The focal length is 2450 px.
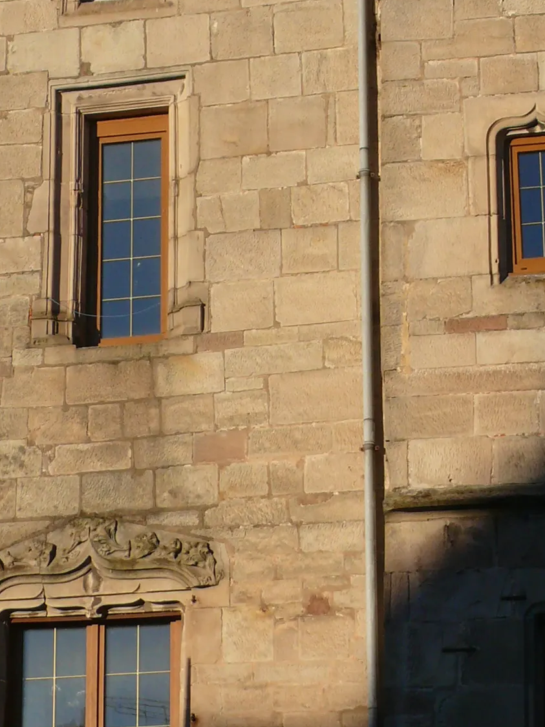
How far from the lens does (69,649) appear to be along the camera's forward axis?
17.3 metres

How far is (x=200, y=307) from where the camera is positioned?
1776 centimetres

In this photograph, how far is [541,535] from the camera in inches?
639

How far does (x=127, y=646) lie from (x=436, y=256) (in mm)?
3485

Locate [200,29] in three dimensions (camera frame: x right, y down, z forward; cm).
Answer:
(-55, -254, 1856)

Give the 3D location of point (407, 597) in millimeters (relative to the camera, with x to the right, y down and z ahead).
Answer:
(899, 1553, 16346)

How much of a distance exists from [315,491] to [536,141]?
292cm

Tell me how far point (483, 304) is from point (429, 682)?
8.58 ft

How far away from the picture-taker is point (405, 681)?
53.1 ft

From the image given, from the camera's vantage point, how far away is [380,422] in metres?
17.0

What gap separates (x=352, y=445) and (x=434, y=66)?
9.17 feet

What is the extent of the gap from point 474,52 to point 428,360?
7.66ft

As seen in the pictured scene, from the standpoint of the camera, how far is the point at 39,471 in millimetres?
17663

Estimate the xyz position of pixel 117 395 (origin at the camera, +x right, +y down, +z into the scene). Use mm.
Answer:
(-1117, 230, 17665)

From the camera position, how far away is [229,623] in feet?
55.7

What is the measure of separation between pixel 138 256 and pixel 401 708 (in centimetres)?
416

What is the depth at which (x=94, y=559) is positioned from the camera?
56.8ft

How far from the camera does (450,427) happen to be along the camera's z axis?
1659cm
